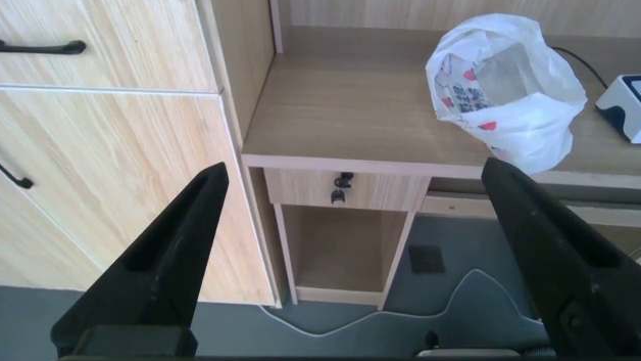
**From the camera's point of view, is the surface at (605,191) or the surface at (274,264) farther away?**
Between the surface at (605,191) and the surface at (274,264), the one that lies farther from the camera is the surface at (274,264).

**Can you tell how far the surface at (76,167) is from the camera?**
From the lens, the surface at (76,167) is about 22 inches away.

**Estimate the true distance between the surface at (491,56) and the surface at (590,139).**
The surface at (491,56) and the surface at (590,139) are 9 inches apart.

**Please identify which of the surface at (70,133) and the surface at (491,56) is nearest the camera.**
In the comparison between the surface at (70,133) and the surface at (491,56), the closer to the camera is the surface at (70,133).

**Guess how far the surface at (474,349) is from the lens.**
As far as I can tell, the surface at (474,349) is 37 inches from the camera.

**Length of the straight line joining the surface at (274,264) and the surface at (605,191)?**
The actual distance between the surface at (274,264) and the surface at (605,191) is close to 26 inches.

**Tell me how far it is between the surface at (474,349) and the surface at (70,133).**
In the real scene, the surface at (474,349) and the surface at (70,133) are separated by 42 inches, point to point.

